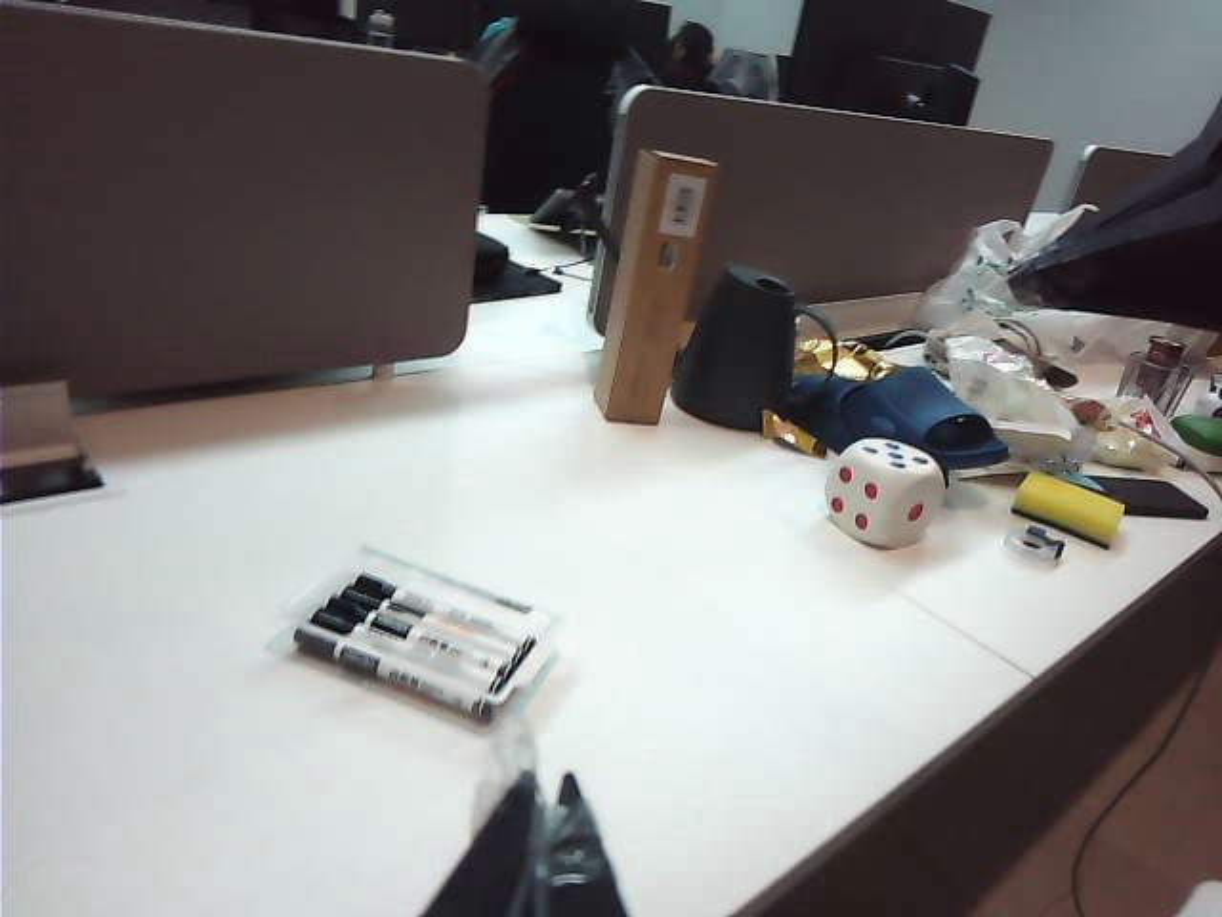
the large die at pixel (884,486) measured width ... 4.2 in
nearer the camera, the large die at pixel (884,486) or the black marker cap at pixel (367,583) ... The black marker cap
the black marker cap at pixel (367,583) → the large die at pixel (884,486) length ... 18.4 in
